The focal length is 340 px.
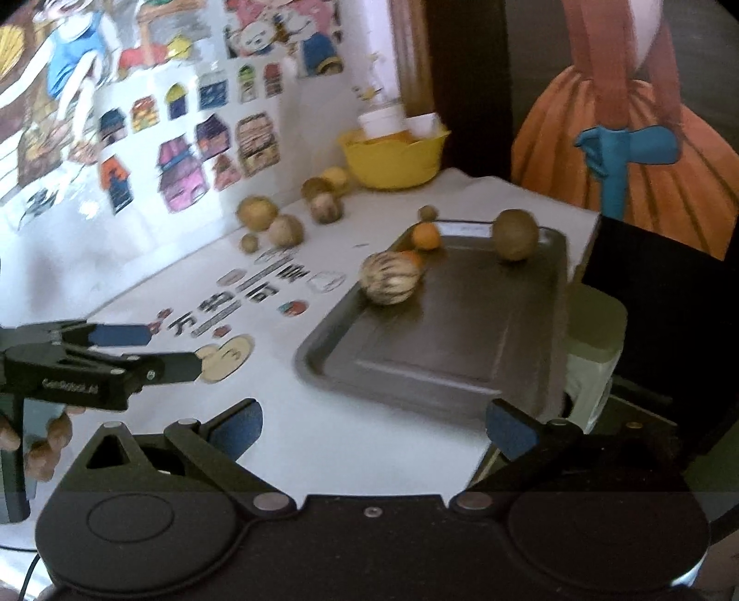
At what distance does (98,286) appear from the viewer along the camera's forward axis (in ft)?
1.242

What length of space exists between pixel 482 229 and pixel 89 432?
506 millimetres

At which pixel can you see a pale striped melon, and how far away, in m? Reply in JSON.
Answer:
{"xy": [390, 277], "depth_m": 0.304}

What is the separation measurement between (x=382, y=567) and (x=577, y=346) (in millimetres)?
708

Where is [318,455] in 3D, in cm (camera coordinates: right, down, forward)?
(-3.8, 9.2, 21.6)

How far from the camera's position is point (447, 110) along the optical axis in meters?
0.638

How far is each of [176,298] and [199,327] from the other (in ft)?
0.287

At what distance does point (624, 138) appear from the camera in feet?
1.733

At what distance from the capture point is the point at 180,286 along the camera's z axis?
0.414m

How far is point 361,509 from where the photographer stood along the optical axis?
0.053m

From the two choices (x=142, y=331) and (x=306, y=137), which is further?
(x=306, y=137)

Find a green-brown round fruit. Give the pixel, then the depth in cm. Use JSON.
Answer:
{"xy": [517, 233], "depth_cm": 33.3}

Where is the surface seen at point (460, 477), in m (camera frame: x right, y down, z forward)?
(0.052, 0.098, 0.190)

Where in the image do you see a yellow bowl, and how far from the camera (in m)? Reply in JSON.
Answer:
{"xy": [392, 160], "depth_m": 0.530}

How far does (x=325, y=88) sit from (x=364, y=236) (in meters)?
0.349

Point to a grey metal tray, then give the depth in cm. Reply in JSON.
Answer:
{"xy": [452, 352], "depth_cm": 27.3}

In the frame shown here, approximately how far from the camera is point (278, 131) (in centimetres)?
51.9

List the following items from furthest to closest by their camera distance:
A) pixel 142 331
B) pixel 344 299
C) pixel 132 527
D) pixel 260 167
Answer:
pixel 260 167, pixel 344 299, pixel 142 331, pixel 132 527

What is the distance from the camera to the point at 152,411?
25.2cm

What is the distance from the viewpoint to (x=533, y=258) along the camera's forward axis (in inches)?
14.23

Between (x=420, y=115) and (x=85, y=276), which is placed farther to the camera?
(x=420, y=115)
